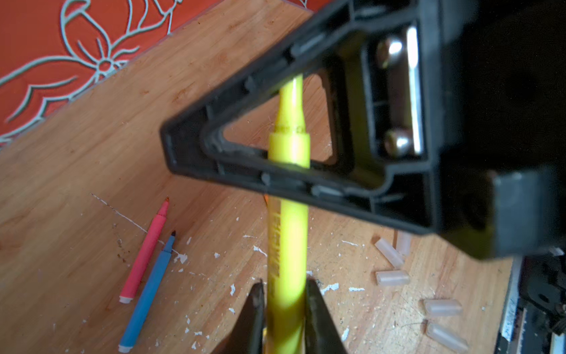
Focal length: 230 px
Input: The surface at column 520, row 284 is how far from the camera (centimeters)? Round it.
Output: roughly 29 cm
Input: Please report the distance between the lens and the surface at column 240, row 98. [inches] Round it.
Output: roughly 3 in
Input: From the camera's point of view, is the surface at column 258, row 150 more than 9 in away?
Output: nope
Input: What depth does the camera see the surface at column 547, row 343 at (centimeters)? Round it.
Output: roughly 27 cm
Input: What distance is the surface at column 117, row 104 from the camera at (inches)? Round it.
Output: roughly 16 in
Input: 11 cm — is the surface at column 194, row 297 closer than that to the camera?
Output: nope
